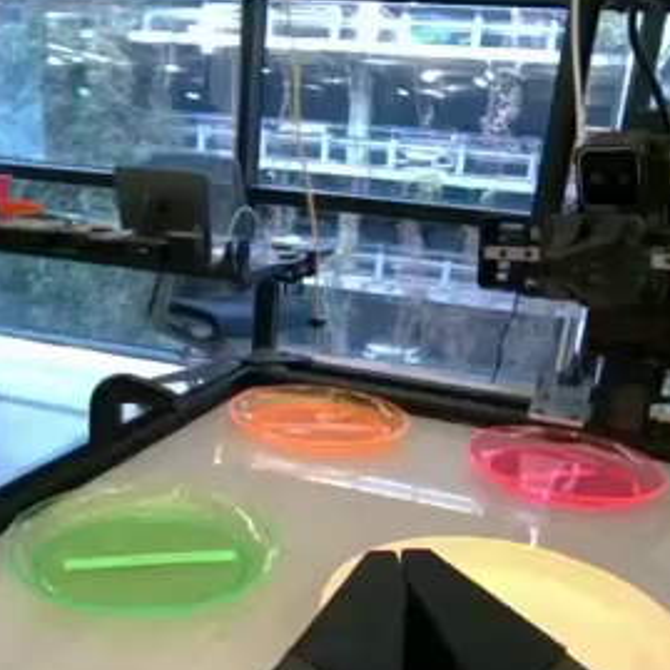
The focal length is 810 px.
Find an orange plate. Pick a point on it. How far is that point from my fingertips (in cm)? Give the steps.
Where the fingertips would meet: pixel (393, 583), depth ≈ 11.0 cm
Orange plate: pixel (307, 419), depth ≈ 73.3 cm
Forward = object depth − fingertip depth = 73.3 − 11.0 = 62.3 cm
Right of the fingertips ≈ -2.0 cm
Down from the fingertips ≈ -3.9 cm
Distance = √(forward² + right² + down²) = √(62.3² + (-2.0)² + (-3.9)²) = 62.5 cm
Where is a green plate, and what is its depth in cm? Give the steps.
Location: (138, 554)
Opposite edges: (8, 552), (275, 552)
Size in the image = 275 − 8 = 267 px
Actual size ≈ 15.6 cm
Depth = focal length × actual size ÷ size in the image = 810 × 15.6 ÷ 267 = 47.3 cm
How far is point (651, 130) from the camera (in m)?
0.60
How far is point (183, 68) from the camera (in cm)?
321.3
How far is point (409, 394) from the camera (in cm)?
80.2
